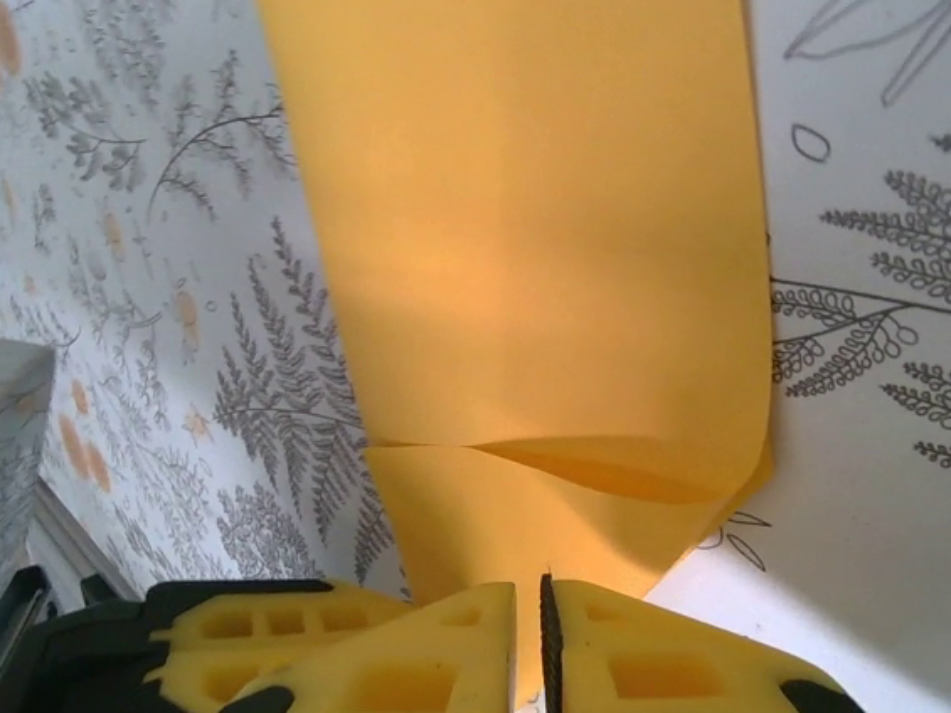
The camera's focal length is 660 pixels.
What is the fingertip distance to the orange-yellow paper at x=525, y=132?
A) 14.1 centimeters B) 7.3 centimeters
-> B
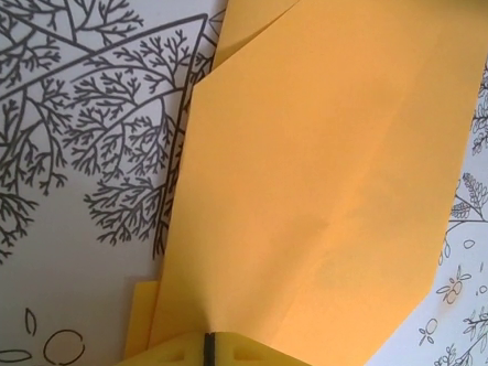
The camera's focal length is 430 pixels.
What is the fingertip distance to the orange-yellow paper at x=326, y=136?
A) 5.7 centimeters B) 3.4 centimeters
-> A
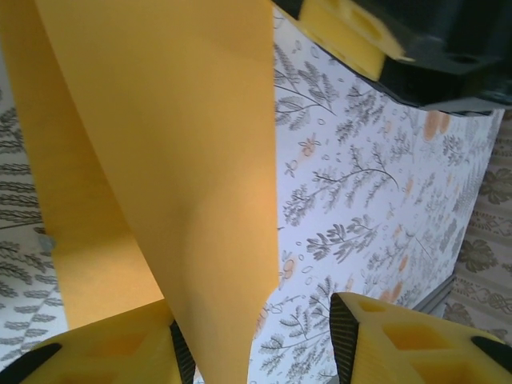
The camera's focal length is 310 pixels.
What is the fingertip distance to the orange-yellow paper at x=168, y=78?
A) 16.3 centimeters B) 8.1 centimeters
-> B
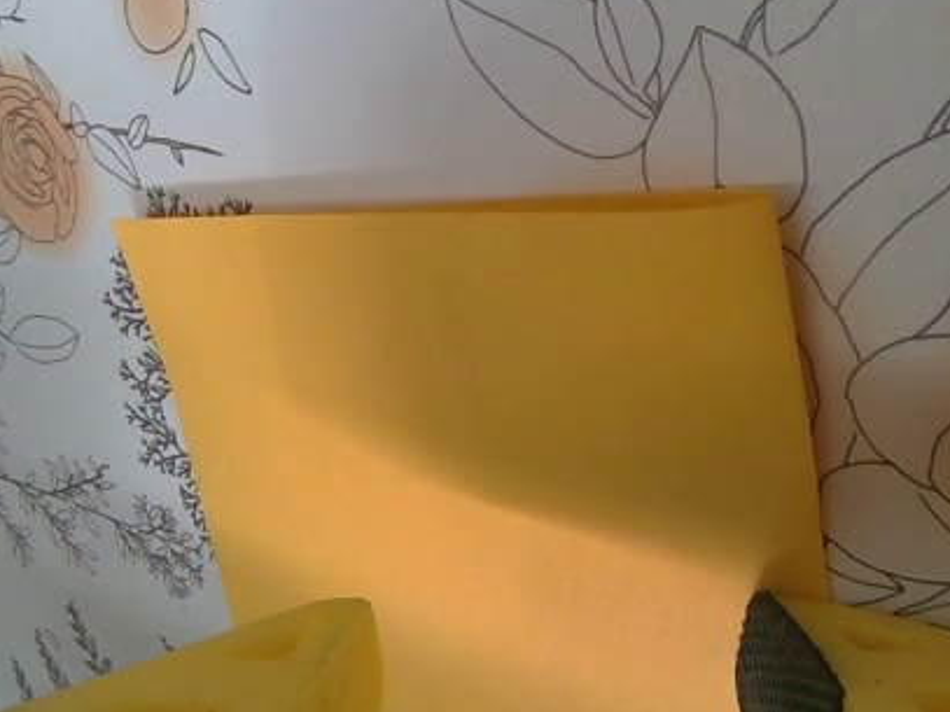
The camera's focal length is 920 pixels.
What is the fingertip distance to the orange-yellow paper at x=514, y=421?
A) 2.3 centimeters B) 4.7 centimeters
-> A
